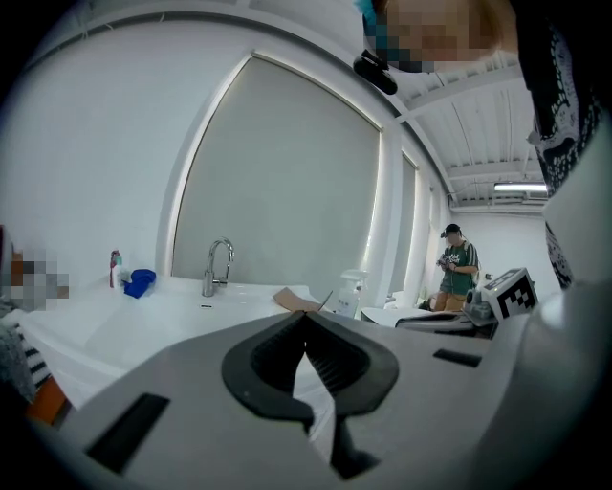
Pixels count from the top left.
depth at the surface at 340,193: 1158mm
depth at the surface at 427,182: 1802mm
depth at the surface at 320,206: 1069mm
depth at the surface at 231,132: 713mm
